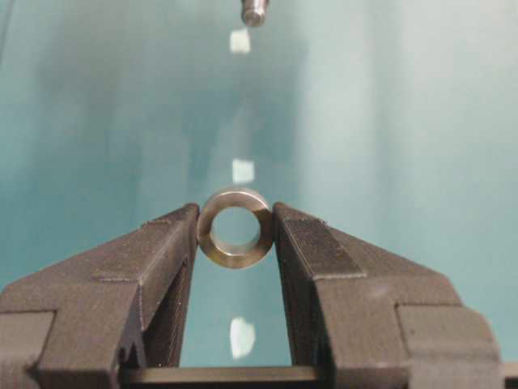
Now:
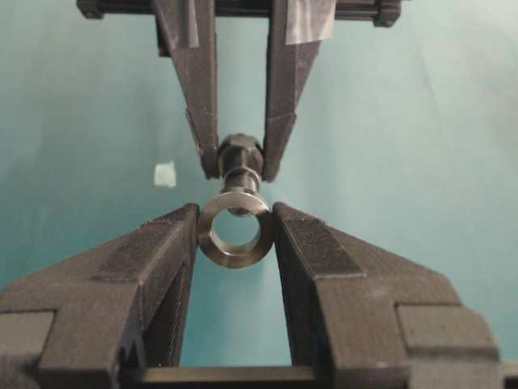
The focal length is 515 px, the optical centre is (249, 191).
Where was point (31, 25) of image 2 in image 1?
out of view
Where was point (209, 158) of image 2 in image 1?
moved
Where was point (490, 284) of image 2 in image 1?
out of view
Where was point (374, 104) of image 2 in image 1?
out of view
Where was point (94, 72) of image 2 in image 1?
out of view
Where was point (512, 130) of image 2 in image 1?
out of view
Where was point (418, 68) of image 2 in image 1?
out of view
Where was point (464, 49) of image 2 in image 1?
out of view
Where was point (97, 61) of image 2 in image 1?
out of view
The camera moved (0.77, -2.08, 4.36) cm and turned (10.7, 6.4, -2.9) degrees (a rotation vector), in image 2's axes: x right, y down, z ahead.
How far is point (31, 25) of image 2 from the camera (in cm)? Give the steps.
Same point in image 1: out of view, so can't triangulate
Depth by eye ~ 34.2 cm
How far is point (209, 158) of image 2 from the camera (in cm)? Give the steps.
Same point in image 1: it moved, so can't triangulate
Depth by eye ~ 16.4 cm
